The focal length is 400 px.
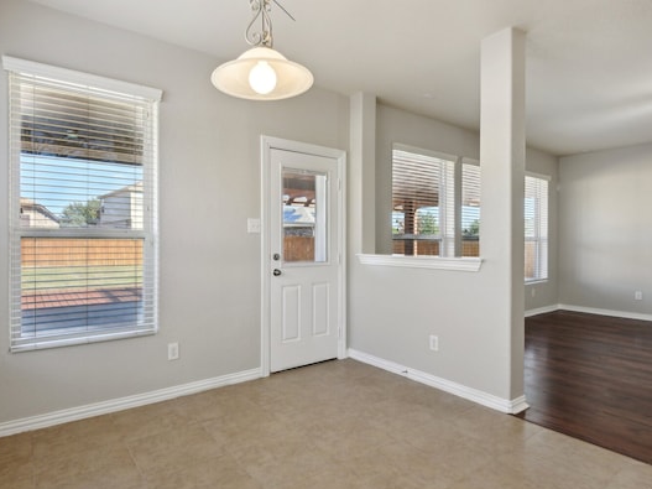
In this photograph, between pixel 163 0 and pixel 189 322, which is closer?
pixel 163 0

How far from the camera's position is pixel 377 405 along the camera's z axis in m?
2.96

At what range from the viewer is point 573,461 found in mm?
2276

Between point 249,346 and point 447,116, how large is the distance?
11.7 ft

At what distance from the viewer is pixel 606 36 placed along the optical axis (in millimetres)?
3024

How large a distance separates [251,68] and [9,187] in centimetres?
179

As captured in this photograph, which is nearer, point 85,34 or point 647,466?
point 647,466

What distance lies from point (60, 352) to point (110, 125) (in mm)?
1569

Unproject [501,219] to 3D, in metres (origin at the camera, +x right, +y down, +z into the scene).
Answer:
(1.23, -0.17, 2.91)

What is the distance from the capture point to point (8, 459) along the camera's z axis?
6.96 ft

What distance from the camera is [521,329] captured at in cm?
297

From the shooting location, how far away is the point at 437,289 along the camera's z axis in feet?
11.0

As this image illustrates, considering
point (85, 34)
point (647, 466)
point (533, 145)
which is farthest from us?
point (533, 145)

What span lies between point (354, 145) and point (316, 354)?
212 centimetres

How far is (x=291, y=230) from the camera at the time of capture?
12.2 ft

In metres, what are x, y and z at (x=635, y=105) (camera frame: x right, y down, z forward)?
(3.36, -1.51, 4.59)

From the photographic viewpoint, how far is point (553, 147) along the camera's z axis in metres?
6.65

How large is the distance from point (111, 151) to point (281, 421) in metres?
2.19

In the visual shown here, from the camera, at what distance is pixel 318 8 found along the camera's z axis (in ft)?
8.42

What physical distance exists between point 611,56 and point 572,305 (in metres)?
4.95

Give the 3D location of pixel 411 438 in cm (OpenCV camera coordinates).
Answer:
(51, 118, 248)

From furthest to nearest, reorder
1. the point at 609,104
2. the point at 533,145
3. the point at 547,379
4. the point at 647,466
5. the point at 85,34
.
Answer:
the point at 533,145
the point at 609,104
the point at 547,379
the point at 85,34
the point at 647,466

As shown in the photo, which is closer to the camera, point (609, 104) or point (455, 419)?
point (455, 419)
